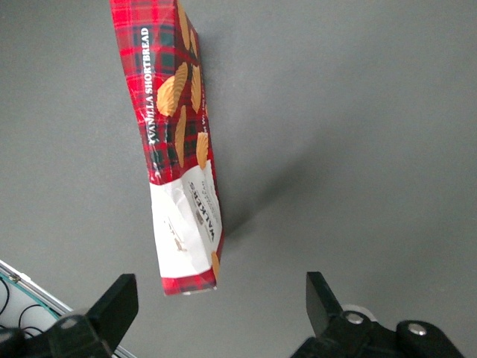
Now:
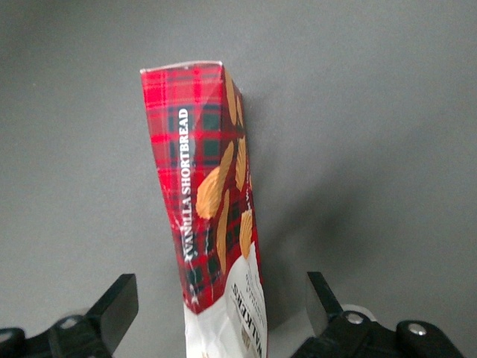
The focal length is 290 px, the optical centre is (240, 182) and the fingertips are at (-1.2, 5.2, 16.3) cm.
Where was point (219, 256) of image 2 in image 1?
[177, 152]
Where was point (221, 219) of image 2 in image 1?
[179, 126]
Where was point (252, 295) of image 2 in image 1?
[207, 198]
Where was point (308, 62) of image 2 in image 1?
[255, 6]
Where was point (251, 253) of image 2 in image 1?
[207, 167]
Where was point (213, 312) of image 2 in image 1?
[172, 187]
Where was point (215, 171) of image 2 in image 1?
[170, 79]
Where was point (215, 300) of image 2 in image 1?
[174, 179]
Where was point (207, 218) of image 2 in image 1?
[166, 115]
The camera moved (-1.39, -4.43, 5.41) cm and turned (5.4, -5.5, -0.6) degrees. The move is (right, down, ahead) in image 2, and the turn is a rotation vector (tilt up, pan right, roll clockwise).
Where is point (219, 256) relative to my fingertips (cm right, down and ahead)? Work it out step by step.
Same point in image 1: (177, 152)
Lens distortion: small
With the camera's turn undone = (177, 152) rotated by (-5.4, 5.5, 0.6) degrees = (206, 179)
Disparity in y = 179 - 256 = -77 px
Pixels from centre = 179 - 182 = -3 px
Depth = (focal length * move down - pixels from centre * move ahead) / disparity = (290 * (-4.43) - (-3) * 5.41) / (-77) = (-1284.7 - (-16.23)) / (-77) = -1268.47 / (-77) = 16.5 cm
Right of the camera = (x - centre x) * depth / focal length = (219 - 240) * 16.5 / 290 = -1.2 cm
Down from the camera = (y - centre y) * depth / focal length = (256 - 182) * 16.5 / 290 = 4.2 cm
From the fingertips = (right, down, depth) - fingertips = (-1.2, 4.2, 16.5) - (-1.2, 5.2, 16.3) = (0.0, -1.0, 0.2) cm
Between the fingers? maybe
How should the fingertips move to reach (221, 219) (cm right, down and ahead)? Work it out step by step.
Same point in image 1: (179, 126)
Lens distortion: small
With the camera's turn undone = (179, 126) rotated by (-5.4, 5.5, 0.6) degrees = (209, 154)
Disparity in y = 154 - 219 = -65 px
Pixels from centre = 154 - 182 = -28 px
Depth = (focal length * move down - pixels from centre * move ahead) / disparity = (290 * (-4.43) - (-28) * 5.41) / (-65) = (-1284.7 - (-151.48)) / (-65) = -1133.22 / (-65) = 17.4 cm
Right of the camera = (x - centre x) * depth / focal length = (221 - 240) * 17.4 / 290 = -1.1 cm
Down from the camera = (y - centre y) * depth / focal length = (219 - 182) * 17.4 / 290 = 2.2 cm
From the fingertips = (right, down, depth) - fingertips = (-1.1, 2.2, 17.4) - (-1.2, 5.2, 16.3) = (0.1, -3.0, 1.1) cm
Between the fingers? no
